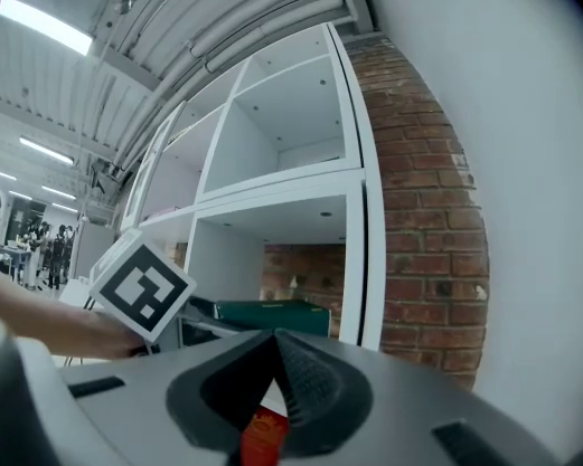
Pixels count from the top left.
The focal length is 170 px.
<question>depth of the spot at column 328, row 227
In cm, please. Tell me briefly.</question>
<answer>Somewhere near 27.9 cm.</answer>
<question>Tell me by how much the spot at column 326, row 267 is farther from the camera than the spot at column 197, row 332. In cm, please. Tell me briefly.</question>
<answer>33.5 cm behind.</answer>
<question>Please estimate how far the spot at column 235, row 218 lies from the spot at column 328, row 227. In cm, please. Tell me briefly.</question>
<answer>About 15.5 cm, straight-line.</answer>
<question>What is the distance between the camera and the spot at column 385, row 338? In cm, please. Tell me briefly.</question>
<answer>Around 35.3 cm.</answer>
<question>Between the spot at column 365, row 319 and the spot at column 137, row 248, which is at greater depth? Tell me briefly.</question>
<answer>Looks like the spot at column 365, row 319.</answer>
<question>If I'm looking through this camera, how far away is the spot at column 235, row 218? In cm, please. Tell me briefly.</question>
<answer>It's 27.3 cm away.</answer>
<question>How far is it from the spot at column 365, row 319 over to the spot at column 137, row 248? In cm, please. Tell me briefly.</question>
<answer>Approximately 20.1 cm.</answer>
